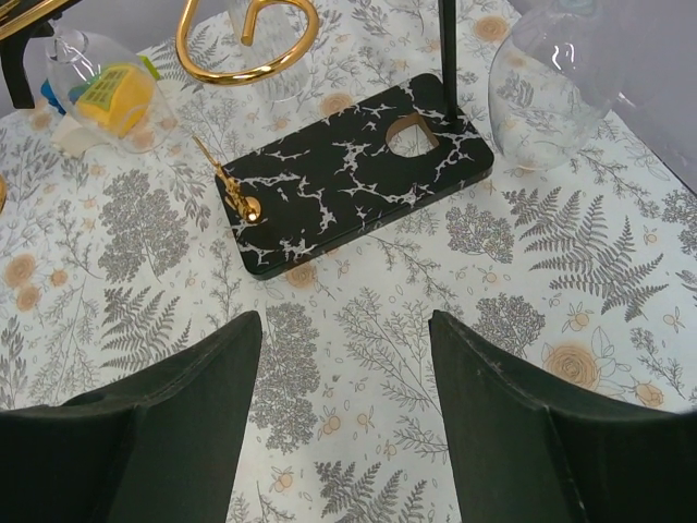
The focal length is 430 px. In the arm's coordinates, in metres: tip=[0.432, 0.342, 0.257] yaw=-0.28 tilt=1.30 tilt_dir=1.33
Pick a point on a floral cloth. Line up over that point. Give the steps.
Floral cloth: pixel (564, 262)
Going straight down, the gripper lands at: (391, 403)
Error right in the image ≈ 0.159 m
Error up in the image ≈ 0.116 m
Image right, in the arm's axes = (cos(yaw), sin(yaw)) = (cos(-0.28), sin(-0.28)) = (0.961, -0.276)
Image up, in the arm's axes = (-sin(yaw), cos(yaw)) = (0.276, 0.961)
Move = error right × image right + error up × image up = 0.159 × (0.961, -0.276) + 0.116 × (0.276, 0.961) = (0.185, 0.068) m
New position = tip + move = (0.432, 0.342) + (0.185, 0.068) = (0.617, 0.410) m
Length of the move = √(0.185² + 0.068²) = 0.197 m
Lined up before moving (within 0.02 m)? 0.197 ≥ 0.02, so no
